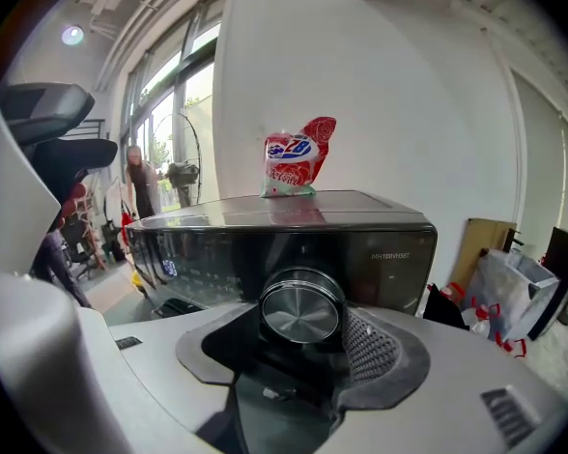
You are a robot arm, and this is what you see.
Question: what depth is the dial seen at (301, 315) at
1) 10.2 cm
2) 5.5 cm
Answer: 1

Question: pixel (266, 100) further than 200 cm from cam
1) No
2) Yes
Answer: 1

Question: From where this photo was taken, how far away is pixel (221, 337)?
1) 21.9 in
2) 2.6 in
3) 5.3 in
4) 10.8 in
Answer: 2

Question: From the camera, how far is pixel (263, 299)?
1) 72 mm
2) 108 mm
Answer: 2

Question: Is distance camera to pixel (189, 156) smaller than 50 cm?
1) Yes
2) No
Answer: 2

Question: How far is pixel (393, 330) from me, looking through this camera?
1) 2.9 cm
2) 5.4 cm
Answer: 2

